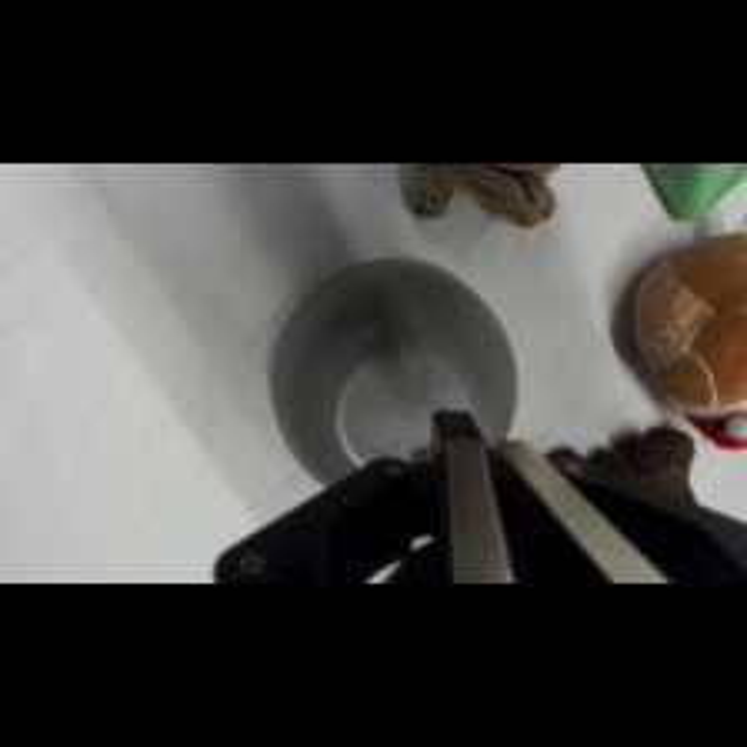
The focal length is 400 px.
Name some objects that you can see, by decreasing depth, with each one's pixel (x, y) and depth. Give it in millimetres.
red object: [715, 428], 262 mm
orange bread bun toy: [691, 308], 234 mm
gray cup: [361, 371], 224 mm
brown animal figurine: [521, 191], 207 mm

